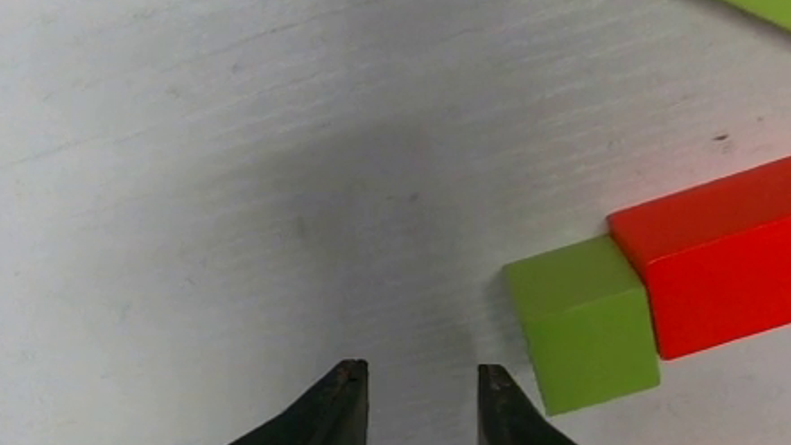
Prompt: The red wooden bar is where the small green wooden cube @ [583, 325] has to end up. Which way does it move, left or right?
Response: right

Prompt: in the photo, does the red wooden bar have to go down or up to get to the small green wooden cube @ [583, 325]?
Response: down

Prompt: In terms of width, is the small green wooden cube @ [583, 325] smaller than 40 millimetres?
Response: yes

